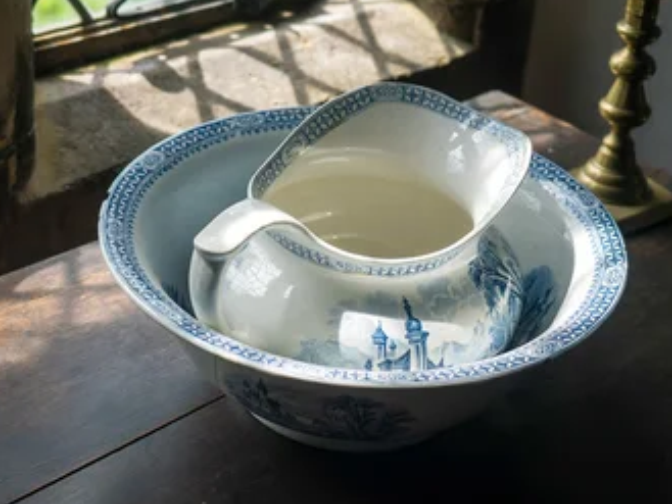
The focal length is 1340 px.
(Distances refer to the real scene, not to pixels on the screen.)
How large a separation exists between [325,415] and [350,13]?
1166mm

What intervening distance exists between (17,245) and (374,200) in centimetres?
66

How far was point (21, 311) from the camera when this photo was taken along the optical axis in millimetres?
1104

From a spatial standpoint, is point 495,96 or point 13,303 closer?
point 13,303

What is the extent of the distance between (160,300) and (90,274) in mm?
261

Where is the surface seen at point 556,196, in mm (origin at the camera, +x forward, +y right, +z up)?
(1087, 177, 44)

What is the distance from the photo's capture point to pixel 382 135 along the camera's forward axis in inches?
42.3

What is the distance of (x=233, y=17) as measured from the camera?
6.30 feet

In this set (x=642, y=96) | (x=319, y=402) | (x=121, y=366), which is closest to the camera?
(x=319, y=402)

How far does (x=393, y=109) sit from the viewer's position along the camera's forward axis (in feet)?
3.53

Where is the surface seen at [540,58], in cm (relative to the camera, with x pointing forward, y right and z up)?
(213, 32, 30)

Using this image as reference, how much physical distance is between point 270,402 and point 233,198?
0.24m

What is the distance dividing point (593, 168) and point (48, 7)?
76 cm

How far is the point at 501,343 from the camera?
979mm

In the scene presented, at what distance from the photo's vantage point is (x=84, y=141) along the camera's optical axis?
163 cm

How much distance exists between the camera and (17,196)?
61.1 inches

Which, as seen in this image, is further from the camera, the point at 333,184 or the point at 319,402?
the point at 333,184

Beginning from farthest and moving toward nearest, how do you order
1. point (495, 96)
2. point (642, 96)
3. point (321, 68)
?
1. point (321, 68)
2. point (495, 96)
3. point (642, 96)

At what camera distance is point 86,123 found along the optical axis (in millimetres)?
1654

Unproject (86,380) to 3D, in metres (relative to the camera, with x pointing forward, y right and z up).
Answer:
(1.04, -0.19, -0.10)

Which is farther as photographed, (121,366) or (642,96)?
(642,96)

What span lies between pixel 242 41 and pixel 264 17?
0.29 feet

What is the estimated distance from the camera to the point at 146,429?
3.27 feet
